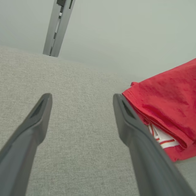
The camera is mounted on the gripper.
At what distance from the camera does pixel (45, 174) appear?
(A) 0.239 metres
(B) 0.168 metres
B
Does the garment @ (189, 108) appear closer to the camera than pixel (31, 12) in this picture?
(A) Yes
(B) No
A
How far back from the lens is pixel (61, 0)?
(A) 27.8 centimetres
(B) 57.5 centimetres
B
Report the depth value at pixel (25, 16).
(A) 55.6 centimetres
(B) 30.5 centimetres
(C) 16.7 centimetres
A
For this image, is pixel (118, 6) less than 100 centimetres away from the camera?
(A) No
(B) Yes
B
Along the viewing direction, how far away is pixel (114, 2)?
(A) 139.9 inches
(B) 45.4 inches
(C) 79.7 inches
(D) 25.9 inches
D
